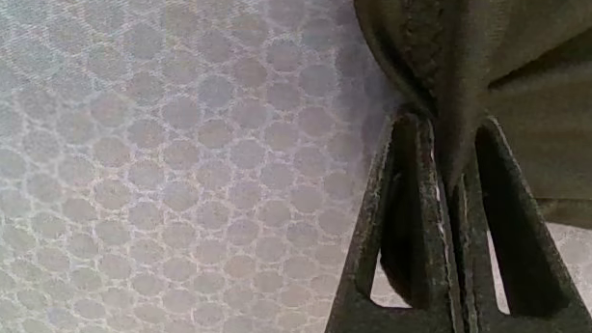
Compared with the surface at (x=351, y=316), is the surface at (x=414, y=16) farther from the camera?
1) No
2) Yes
2
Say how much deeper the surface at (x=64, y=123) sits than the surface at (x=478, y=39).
0.022 meters.
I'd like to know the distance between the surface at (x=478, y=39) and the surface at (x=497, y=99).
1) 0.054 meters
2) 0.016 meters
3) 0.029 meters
2
